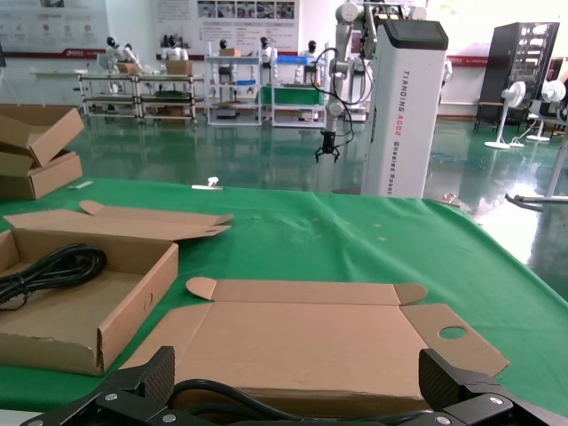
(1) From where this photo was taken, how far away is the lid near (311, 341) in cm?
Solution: 33.5
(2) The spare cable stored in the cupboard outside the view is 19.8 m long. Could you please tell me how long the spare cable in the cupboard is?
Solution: The spare cable is 19.8 m long.
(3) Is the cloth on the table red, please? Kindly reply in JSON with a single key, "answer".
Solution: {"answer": "no"}
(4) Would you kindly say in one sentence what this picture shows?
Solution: It shows a robot gripper's view of open cardboard boxes on a green-covered table in a workshop or lab with robotic equipment in the background.
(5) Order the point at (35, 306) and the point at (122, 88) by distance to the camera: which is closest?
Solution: point at (35, 306)
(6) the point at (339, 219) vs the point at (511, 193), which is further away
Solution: point at (511, 193)
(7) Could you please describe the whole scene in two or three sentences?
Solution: Cardboard boxes sit on a table covered with a green cloth, and the box on the left holds a coiled black cable. Dark gripper parts are visible along the bottom edge. Behind the table is a large room with a shiny green floor, a tall white unit, a robotic arm, shelving and white fans.
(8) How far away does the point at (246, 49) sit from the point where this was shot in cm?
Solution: 561.9
